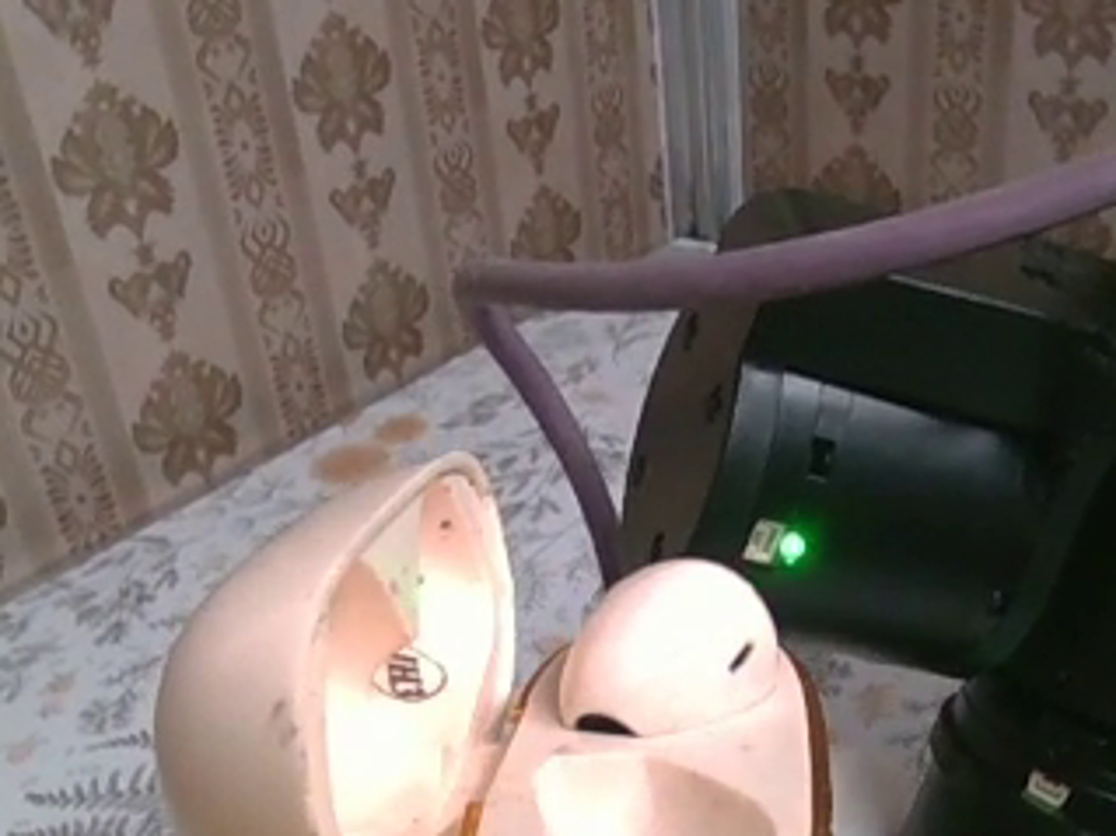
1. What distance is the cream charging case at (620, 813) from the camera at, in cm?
8.6 cm
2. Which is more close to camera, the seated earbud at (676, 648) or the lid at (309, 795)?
the lid
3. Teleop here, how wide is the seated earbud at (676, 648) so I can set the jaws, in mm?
15 mm
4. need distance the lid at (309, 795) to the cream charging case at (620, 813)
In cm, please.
2.4 cm
